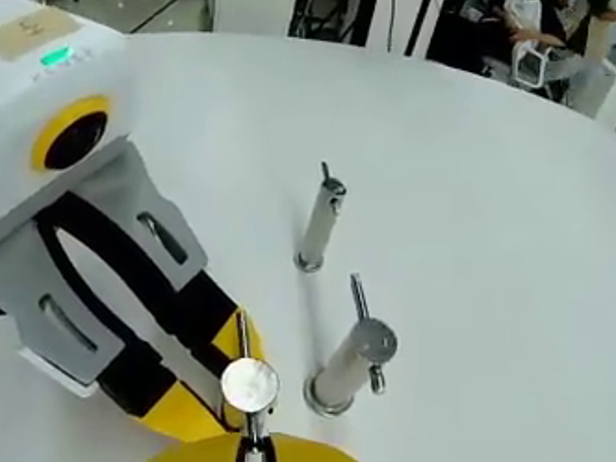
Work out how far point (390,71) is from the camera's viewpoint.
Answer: 49.3 cm.
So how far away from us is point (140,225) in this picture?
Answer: 14.1 cm.
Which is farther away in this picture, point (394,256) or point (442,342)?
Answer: Point (394,256).
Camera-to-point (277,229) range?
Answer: 25.6 cm.
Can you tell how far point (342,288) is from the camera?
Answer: 23.6 cm.
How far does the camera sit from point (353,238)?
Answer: 26.7 cm.
